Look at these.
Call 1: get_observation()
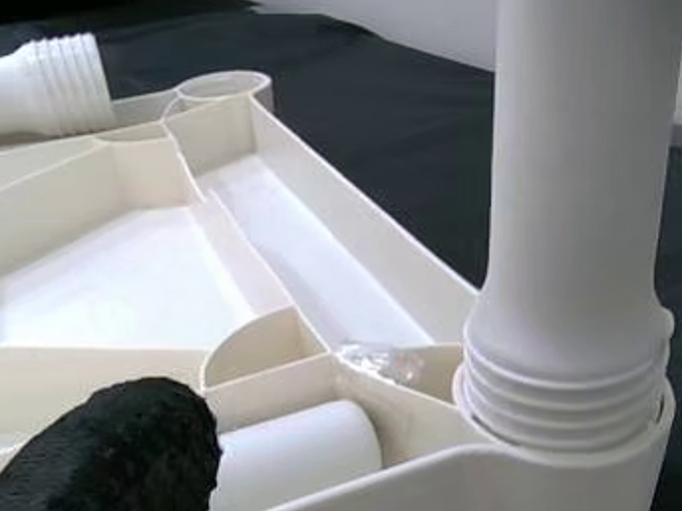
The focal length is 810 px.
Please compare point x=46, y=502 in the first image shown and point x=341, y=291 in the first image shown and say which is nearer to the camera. Of point x=341, y=291 in the first image shown and point x=46, y=502 in the first image shown, the one nearer the lens is point x=46, y=502 in the first image shown.
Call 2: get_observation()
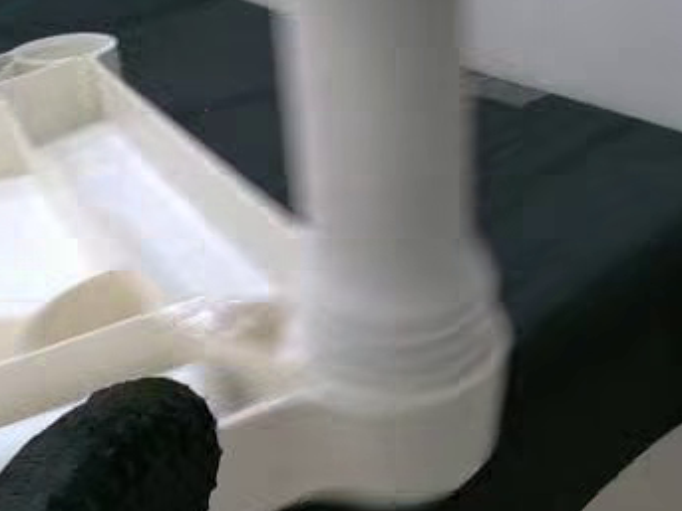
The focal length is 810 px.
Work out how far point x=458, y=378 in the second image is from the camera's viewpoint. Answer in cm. The camera's distance to point x=458, y=378 in the second image comes out to 20.6 cm.
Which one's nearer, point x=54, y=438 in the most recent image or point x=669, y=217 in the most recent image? Comparing point x=54, y=438 in the most recent image and point x=669, y=217 in the most recent image, the smaller distance from the camera belongs to point x=54, y=438 in the most recent image.
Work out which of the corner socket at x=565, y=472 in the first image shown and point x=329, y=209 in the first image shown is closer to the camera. Comparing the corner socket at x=565, y=472 in the first image shown with point x=329, y=209 in the first image shown, the nearer to the camera is the corner socket at x=565, y=472 in the first image shown.
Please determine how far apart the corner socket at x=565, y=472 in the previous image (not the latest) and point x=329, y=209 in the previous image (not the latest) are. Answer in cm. The corner socket at x=565, y=472 in the previous image (not the latest) and point x=329, y=209 in the previous image (not the latest) are 20.3 cm apart.
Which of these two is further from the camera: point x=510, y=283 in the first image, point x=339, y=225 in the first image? Out of point x=510, y=283 in the first image and point x=339, y=225 in the first image, the one further from the camera is point x=339, y=225 in the first image.
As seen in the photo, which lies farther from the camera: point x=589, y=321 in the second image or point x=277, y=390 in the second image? Of point x=589, y=321 in the second image and point x=277, y=390 in the second image, the more distant from the viewpoint is point x=589, y=321 in the second image.
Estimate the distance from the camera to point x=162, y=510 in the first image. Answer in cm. The depth of point x=162, y=510 in the first image is 8.6 cm.
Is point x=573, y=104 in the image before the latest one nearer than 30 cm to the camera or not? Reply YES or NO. YES
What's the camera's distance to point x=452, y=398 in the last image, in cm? From the look of it, point x=452, y=398 in the last image is 20.5 cm from the camera.
